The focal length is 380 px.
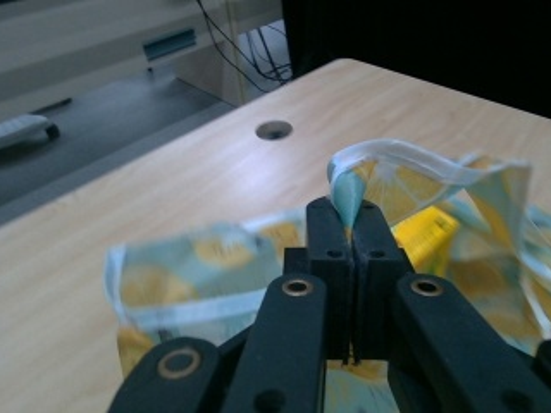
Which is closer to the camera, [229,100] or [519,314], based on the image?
[519,314]

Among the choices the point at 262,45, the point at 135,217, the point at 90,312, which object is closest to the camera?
the point at 90,312

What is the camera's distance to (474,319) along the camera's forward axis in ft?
0.197

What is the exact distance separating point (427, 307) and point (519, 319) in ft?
0.699

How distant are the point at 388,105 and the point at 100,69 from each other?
3.738 ft

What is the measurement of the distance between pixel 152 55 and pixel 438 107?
1.201m

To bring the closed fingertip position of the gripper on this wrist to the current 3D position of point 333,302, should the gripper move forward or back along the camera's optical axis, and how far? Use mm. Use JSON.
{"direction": "back", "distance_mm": 33}

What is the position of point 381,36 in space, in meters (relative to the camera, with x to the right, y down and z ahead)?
(0.295, -0.472, 1.019)

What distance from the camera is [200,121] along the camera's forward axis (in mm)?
1701

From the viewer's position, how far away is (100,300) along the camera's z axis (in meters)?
0.329

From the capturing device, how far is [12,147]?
1685mm

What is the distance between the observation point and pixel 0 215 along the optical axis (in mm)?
1353

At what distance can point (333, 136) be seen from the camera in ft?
1.559

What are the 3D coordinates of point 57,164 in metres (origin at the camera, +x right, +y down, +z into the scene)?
(-0.867, -0.169, 1.550)

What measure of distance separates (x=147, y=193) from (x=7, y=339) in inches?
7.21

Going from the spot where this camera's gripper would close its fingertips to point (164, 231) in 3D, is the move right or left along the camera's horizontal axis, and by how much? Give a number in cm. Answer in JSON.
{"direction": "left", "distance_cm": 12.8}

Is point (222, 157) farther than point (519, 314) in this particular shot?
Yes

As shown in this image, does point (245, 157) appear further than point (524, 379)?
Yes

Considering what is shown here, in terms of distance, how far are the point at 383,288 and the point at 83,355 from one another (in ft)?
0.950

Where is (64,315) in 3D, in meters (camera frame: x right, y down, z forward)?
(-0.175, 0.091, 0.322)

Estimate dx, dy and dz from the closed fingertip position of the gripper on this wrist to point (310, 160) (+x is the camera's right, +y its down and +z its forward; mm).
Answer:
(25, -62, 331)

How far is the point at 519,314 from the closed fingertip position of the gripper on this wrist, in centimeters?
18.9

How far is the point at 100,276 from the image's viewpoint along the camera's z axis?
0.348 metres

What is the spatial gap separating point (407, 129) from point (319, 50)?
32.55 inches

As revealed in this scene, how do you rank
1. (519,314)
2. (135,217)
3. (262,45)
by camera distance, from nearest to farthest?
(519,314)
(135,217)
(262,45)

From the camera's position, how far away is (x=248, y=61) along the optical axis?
1.735 metres

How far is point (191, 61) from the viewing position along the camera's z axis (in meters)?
1.858
